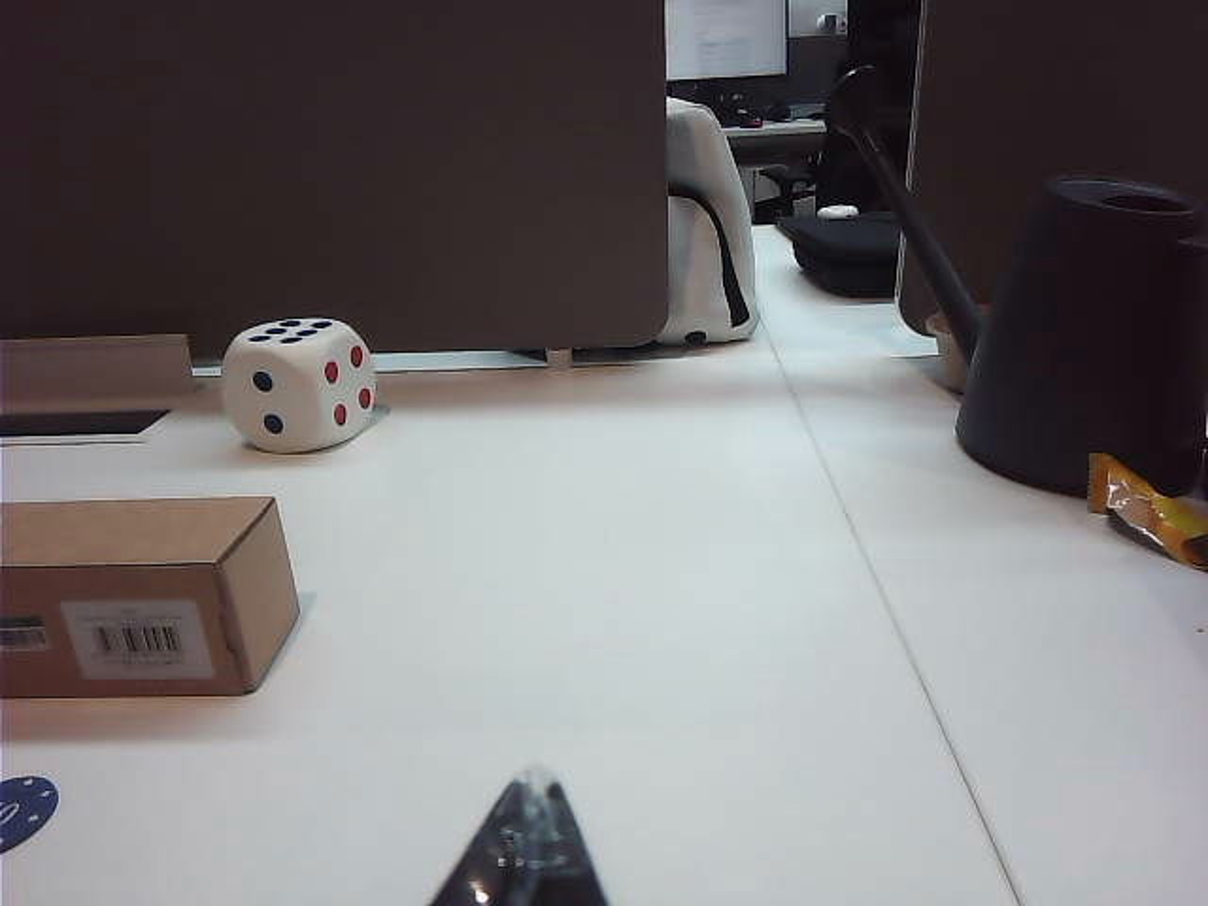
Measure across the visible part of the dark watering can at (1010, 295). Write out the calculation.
Real size ~ 16.7 cm
Endpoints: (957, 427), (1058, 179)
Size in pixels = sqrt((1058 - 957)**2 + (427 - 179)**2) = 268 px
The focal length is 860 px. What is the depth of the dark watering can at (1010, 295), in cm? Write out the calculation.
Depth = focal length * real size / size in pixels = 860 * 16.7 / 268 = 53.6 cm
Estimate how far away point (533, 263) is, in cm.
73.6
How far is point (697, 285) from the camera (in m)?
0.788
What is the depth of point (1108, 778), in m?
0.318
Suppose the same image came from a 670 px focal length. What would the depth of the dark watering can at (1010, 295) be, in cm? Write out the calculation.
Depth = focal length * real size / size in pixels = 670 * 16.7 / 268 = 41.8 cm
